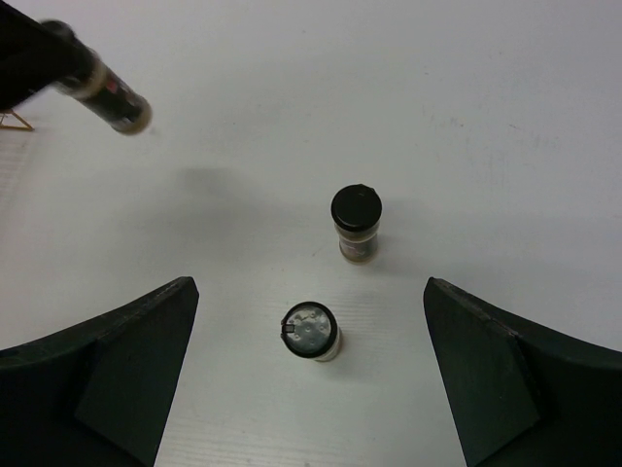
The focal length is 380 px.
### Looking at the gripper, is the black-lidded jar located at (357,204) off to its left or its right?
Right, judging by the image.

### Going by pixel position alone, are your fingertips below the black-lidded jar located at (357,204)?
Yes.

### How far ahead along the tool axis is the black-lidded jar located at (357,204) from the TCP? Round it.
Approx. 5 in.

